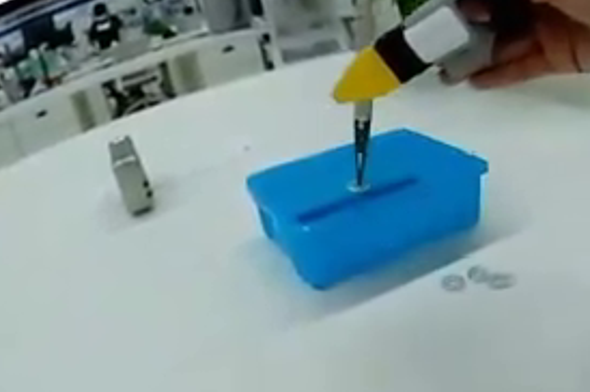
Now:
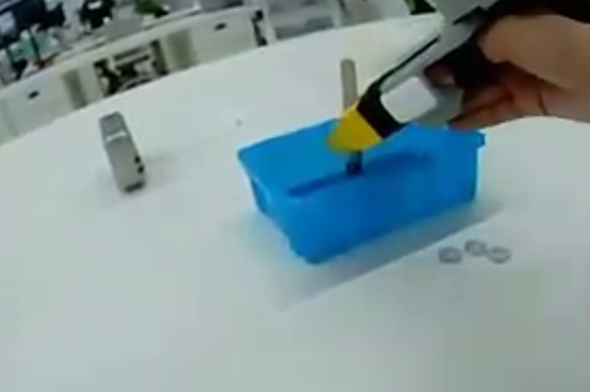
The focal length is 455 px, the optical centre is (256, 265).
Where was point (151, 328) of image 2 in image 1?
[159, 351]
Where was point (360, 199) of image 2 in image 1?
[365, 225]
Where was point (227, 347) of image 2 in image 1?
[233, 371]
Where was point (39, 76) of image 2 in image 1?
[48, 95]
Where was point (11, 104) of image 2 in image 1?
[19, 123]
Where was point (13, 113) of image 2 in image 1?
[21, 132]
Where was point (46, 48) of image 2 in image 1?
[54, 67]
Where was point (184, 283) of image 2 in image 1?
[191, 306]
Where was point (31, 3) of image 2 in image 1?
[40, 21]
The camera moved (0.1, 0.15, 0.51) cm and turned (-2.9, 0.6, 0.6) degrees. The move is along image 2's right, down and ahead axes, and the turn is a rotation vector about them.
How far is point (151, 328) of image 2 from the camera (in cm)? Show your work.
Match in image 1: (159, 351)
Lens distortion: small
Without the rotation = (159, 351) rotated by (2.9, -0.6, -0.6) degrees = (156, 329)
Disparity in x = 156 − 151 = 5 px, too small to triangulate
Depth by eye ≈ 29.7 cm
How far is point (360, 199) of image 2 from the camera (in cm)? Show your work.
Match in image 1: (365, 225)
Lens distortion: small
Without the rotation = (365, 225) rotated by (2.9, -0.6, -0.6) degrees = (360, 201)
Disparity in y = 201 − 199 = 2 px, too small to triangulate
Depth by eye ≈ 29.4 cm
